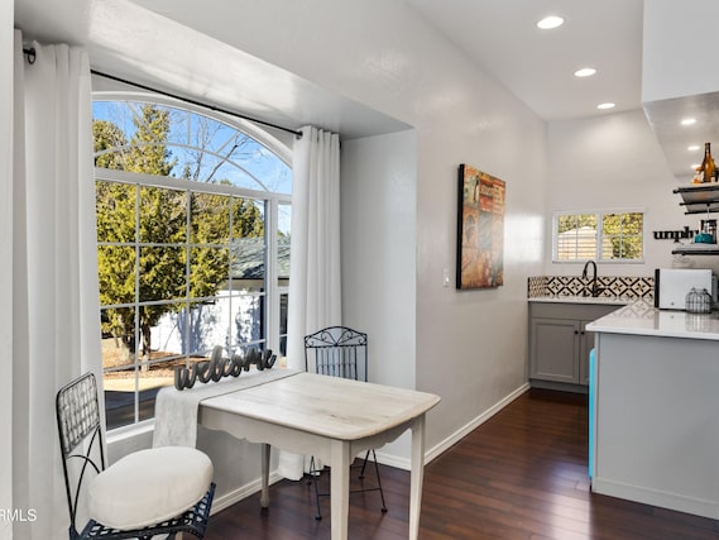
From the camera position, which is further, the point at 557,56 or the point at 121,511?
the point at 557,56

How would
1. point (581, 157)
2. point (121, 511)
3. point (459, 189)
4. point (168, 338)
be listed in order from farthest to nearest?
point (581, 157)
point (459, 189)
point (168, 338)
point (121, 511)

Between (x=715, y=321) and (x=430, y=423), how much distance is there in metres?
1.92

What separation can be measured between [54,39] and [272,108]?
3.76ft

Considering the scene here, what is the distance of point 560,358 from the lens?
529 centimetres

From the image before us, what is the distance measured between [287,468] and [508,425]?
2037 mm

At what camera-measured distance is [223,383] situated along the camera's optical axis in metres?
2.46

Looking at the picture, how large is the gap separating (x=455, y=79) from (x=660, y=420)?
103 inches

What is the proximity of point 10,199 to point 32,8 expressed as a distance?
76 centimetres

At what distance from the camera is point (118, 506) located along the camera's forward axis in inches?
64.2

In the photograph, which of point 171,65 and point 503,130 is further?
point 503,130

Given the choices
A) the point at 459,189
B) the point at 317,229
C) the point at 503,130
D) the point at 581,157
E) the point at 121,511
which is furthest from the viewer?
the point at 581,157

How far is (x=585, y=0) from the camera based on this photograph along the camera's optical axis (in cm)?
312

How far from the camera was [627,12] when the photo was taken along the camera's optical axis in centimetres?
326

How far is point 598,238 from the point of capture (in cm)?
571

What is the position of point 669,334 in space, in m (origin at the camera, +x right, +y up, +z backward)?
(1.70, -0.35, -2.80)

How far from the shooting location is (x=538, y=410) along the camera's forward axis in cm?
466

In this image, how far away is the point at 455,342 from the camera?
12.5 ft

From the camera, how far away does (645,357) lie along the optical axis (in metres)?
2.91

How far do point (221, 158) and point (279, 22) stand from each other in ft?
2.96

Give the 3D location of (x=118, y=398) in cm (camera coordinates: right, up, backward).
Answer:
(-118, -63, -245)

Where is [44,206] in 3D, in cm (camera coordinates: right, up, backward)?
(-118, 24, -186)

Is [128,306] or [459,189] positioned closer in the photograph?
[128,306]
